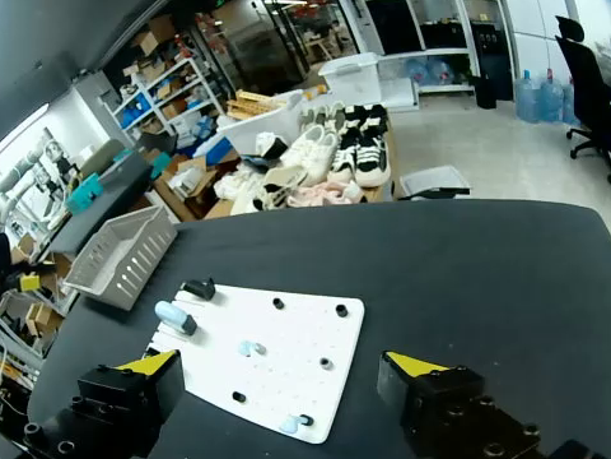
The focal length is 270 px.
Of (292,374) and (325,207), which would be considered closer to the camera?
(292,374)

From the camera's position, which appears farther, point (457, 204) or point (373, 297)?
point (457, 204)

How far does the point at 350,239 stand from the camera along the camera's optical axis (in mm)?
368

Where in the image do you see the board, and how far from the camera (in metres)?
(302, 333), 0.277 metres

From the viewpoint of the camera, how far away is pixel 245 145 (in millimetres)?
1265

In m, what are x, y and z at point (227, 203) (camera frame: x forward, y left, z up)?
(1.097, 0.328, 0.114)

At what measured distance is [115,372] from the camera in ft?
0.195

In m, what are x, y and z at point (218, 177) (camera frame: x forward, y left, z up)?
(1.967, 0.662, 0.407)

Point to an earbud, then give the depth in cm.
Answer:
[247,347], 25.0 cm

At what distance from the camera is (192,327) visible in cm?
31.3

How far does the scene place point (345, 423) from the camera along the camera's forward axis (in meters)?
0.197

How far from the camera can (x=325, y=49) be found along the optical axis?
377.6 centimetres

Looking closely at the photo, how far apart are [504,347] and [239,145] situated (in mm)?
1316

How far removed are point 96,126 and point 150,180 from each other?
150.84 inches

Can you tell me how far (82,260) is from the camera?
574mm

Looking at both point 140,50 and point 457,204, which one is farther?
point 140,50

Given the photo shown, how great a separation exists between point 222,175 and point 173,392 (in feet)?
6.797

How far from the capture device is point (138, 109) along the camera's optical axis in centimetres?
364.0

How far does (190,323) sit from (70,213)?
297.4 centimetres
